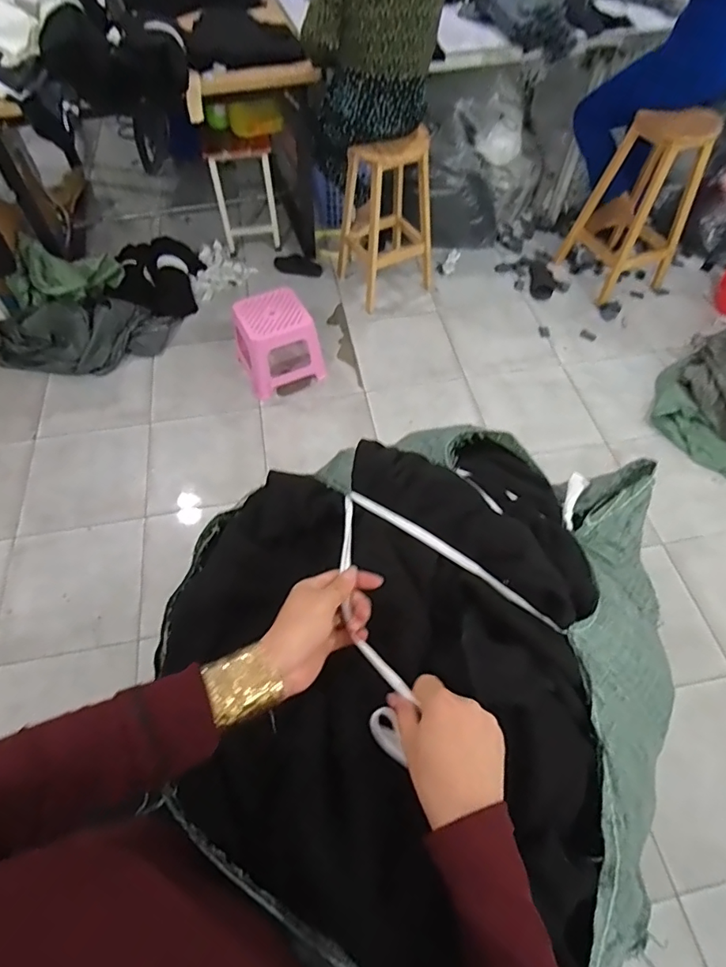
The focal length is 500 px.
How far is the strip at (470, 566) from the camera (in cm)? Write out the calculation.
Opposite edges: (351, 491), (406, 765)
Actual span ≈ 26.1 cm
Span in pixels = √((406 - 351)² + (765 - 491)²) = 279 px
Distance from the camera = focal length · actual span / span in pixels = 500 · 26.1 / 279 = 46.8 cm
